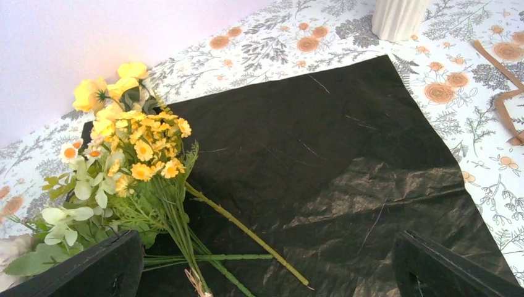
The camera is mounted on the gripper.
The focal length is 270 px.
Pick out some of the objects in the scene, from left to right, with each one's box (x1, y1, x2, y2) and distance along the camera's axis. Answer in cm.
white artificial flower: [60, 144, 78, 163]; 28.1 cm
yellow artificial flower: [73, 78, 107, 113]; 42.8 cm
yellow artificial flower: [93, 119, 115, 137]; 40.4 cm
yellow artificial flower: [96, 102, 124, 123]; 42.9 cm
yellow artificial flower: [107, 77, 138, 100]; 45.3 cm
yellow artificial flower: [108, 158, 121, 177]; 27.6 cm
yellow artificial flower: [116, 174, 134, 197]; 27.6 cm
yellow artificial flower: [117, 62, 148, 79]; 49.2 cm
yellow artificial flower: [129, 126, 146, 144]; 29.0 cm
yellow artificial flower: [131, 163, 154, 181]; 27.2 cm
yellow artificial flower: [134, 140, 153, 161]; 28.7 cm
black plastic sheet: [137, 56, 515, 297]; 37.2 cm
yellow artificial flower: [161, 160, 179, 179]; 29.3 cm
yellow artificial flower: [177, 118, 192, 137]; 31.3 cm
white ribbed vase: [372, 0, 430, 42]; 44.5 cm
brown paper strip: [473, 40, 524, 145]; 37.3 cm

